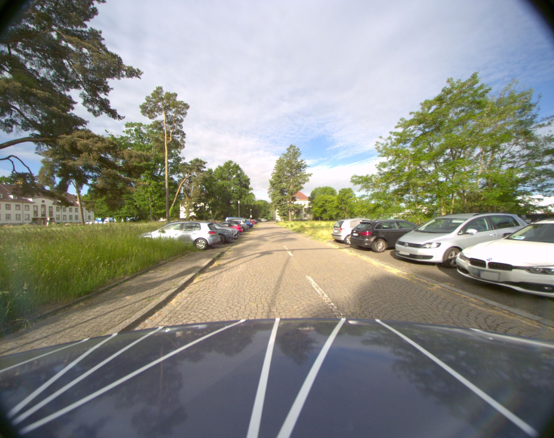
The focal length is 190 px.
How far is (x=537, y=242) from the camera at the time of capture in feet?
16.0

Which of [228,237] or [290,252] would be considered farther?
[228,237]

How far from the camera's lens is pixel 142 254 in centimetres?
648

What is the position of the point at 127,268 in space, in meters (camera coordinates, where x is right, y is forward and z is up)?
(-3.95, 5.10, -1.25)

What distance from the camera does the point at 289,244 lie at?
40.3ft

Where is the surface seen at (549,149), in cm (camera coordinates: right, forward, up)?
(1850, 1325, 488)

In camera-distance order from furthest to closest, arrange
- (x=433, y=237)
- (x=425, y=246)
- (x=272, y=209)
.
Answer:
(x=272, y=209), (x=433, y=237), (x=425, y=246)

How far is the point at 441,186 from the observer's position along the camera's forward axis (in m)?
11.9

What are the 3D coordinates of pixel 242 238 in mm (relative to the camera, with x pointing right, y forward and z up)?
(-3099, 16819, -1538)

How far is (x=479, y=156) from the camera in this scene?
14.4 metres

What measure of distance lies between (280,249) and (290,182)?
65.3 m

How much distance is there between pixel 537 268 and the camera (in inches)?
136

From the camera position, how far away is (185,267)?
6.59 m

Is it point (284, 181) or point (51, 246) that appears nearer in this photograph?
point (51, 246)

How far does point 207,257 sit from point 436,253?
8187mm

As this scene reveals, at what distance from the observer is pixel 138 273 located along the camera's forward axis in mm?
5294

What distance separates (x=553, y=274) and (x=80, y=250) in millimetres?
9607

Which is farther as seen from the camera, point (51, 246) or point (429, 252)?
point (429, 252)

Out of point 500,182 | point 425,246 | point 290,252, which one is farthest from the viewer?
point 500,182

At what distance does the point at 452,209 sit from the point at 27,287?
19.7 m

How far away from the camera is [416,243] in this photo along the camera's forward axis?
6.36m

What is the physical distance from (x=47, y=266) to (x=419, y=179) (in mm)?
17510

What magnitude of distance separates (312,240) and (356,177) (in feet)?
20.0
